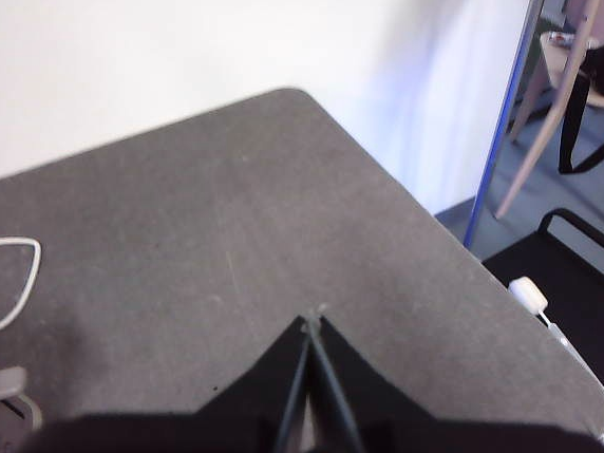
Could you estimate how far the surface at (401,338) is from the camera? In camera coordinates, the surface at (401,338) has a depth of 22.3 inches.
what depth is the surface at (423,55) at The distance from the camera to the surface at (423,55) is 42.0 inches.
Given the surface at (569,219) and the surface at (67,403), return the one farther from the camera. As for the surface at (569,219) and the surface at (67,403), the farther away is the surface at (569,219).
